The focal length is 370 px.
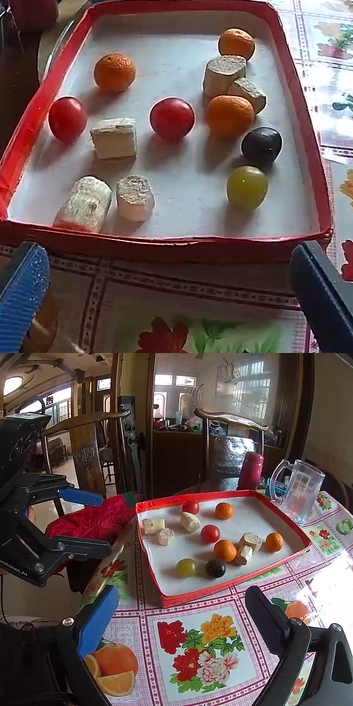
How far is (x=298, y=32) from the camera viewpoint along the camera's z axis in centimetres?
38.6

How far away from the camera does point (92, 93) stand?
0.32 m

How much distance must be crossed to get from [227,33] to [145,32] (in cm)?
10.5

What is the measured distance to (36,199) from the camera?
0.24 metres

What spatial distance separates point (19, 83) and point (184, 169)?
260mm

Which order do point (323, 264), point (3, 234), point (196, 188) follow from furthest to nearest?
point (196, 188) > point (3, 234) > point (323, 264)

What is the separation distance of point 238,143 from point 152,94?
91mm

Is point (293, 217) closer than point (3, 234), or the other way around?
point (3, 234)

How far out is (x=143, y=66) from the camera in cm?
34.5

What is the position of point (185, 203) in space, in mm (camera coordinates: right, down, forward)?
(6, 17, 238)

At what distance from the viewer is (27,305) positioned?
98mm

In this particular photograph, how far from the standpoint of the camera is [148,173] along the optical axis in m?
0.26

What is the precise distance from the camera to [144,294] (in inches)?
7.93

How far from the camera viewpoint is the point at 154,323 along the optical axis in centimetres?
19.1

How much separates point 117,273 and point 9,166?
104 millimetres

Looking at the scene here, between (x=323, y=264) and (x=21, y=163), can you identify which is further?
(x=21, y=163)

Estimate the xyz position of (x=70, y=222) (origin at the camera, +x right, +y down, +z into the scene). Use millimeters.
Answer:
(-59, 26, 203)

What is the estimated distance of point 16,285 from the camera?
9.3cm

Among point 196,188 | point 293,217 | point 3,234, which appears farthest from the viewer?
point 196,188

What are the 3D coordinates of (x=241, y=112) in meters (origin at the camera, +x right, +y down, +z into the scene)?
(0.046, -0.044, 0.255)

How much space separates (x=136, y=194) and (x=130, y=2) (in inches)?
10.55

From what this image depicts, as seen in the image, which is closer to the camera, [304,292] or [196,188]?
[304,292]

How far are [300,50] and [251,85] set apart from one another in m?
0.12
